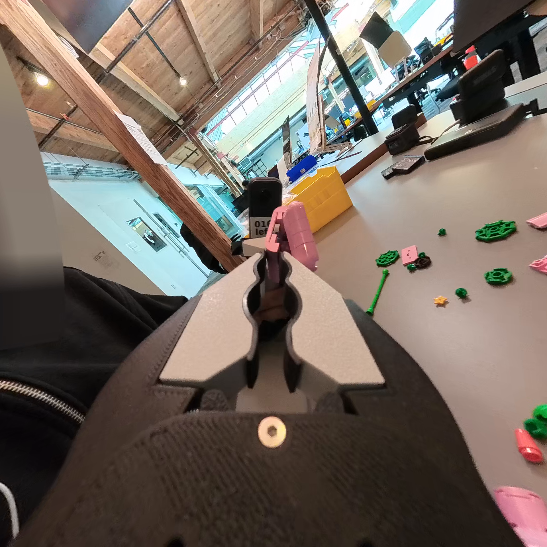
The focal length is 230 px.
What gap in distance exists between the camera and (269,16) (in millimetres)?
4641

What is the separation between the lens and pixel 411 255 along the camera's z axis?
0.884 ft

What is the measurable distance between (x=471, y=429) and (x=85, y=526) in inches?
6.85

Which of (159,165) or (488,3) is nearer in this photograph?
(488,3)

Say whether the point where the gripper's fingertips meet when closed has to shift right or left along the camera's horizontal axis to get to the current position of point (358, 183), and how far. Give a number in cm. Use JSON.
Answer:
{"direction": "right", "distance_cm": 25.2}

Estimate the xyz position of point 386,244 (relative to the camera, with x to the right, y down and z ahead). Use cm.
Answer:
(16.2, -4.2, 33.0)

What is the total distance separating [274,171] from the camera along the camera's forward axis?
2.72 meters

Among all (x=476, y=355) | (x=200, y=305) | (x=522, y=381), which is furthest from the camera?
(x=476, y=355)

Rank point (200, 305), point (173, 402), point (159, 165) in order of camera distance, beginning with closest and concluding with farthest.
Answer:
1. point (173, 402)
2. point (200, 305)
3. point (159, 165)

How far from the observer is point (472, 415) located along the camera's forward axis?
132 mm

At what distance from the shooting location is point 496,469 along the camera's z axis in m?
0.11

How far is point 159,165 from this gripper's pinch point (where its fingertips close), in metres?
2.05

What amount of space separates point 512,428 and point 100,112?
2383mm

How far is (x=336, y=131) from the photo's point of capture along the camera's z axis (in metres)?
4.45

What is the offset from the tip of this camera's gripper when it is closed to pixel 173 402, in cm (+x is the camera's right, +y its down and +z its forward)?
(-2.6, 4.8, -9.4)

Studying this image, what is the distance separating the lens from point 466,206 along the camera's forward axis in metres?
0.28

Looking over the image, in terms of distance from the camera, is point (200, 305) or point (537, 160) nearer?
point (200, 305)

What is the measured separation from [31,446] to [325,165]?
5.079ft

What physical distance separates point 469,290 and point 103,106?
7.593 feet

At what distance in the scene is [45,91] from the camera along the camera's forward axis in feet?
9.50

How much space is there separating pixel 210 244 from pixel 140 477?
2088mm

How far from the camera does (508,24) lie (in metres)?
1.41

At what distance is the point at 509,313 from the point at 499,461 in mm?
97

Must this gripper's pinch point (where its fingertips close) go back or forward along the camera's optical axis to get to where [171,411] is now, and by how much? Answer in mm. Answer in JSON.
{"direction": "back", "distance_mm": 96}

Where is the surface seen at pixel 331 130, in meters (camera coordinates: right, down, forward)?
(1.231, -3.042, 4.896)

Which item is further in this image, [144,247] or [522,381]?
[144,247]

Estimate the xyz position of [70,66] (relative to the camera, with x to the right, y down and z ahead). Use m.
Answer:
(-1.358, -1.383, 1.536)
